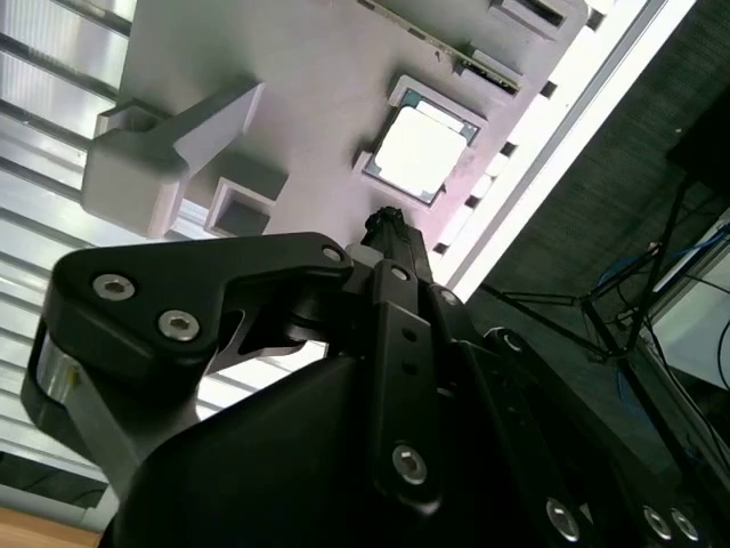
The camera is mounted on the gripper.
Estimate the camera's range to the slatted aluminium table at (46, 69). around 267 millimeters
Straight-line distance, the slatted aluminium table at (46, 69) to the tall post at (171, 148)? around 185 millimeters
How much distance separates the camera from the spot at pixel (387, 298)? around 109 millimeters
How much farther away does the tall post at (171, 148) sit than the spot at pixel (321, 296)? around 43 millimeters
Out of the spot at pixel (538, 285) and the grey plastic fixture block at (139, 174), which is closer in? the grey plastic fixture block at (139, 174)
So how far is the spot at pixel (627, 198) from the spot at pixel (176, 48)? around 1215 millimeters
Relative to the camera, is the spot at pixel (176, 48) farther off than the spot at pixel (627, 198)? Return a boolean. false
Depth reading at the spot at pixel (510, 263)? around 1292 millimeters
